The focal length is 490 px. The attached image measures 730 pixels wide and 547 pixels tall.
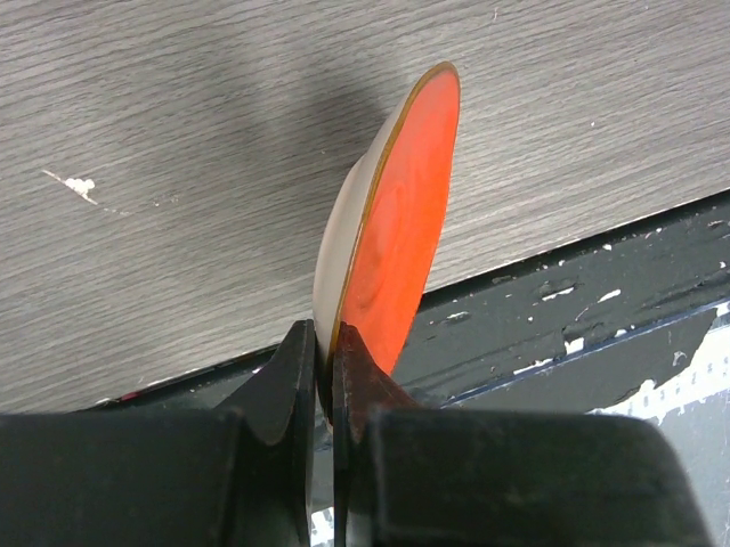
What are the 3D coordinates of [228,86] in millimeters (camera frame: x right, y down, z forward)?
(-56, -77, 199)

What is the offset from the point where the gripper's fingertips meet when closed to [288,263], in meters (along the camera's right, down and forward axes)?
(-0.023, -0.023, 0.083)

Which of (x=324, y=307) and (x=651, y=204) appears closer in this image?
(x=324, y=307)

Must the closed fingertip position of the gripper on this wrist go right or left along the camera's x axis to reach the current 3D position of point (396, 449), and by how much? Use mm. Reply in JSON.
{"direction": "right", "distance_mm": 17}

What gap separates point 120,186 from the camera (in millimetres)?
201

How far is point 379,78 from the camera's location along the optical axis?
21.4 cm

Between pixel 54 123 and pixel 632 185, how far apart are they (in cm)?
27.4

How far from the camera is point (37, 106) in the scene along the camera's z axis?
0.602 ft

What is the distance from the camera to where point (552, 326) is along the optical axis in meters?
0.282

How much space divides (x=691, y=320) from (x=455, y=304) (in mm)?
151

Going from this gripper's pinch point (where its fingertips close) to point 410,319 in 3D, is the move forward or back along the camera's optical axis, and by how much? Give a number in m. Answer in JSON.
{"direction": "forward", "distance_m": 0.035}

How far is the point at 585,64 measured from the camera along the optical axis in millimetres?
236

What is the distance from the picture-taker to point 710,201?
0.282m

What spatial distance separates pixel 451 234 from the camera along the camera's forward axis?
0.247 metres

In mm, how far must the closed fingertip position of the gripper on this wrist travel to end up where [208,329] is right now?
104

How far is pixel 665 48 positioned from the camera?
244 millimetres

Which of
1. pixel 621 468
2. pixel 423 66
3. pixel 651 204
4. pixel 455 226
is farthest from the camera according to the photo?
pixel 651 204

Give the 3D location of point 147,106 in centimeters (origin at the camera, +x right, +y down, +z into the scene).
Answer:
(-8.8, -6.8, 19.4)

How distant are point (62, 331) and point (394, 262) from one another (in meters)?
0.160

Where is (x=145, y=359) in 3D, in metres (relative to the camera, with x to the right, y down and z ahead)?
(-0.106, 0.041, 0.229)

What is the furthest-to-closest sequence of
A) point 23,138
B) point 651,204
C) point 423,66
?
point 651,204 > point 423,66 > point 23,138

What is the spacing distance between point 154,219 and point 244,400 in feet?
0.484

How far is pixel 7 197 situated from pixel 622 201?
11.44 inches

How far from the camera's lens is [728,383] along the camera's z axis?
0.330 metres

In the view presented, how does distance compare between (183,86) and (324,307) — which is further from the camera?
(183,86)

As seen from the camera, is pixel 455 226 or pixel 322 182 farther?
pixel 455 226

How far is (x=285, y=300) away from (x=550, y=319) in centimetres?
14.7
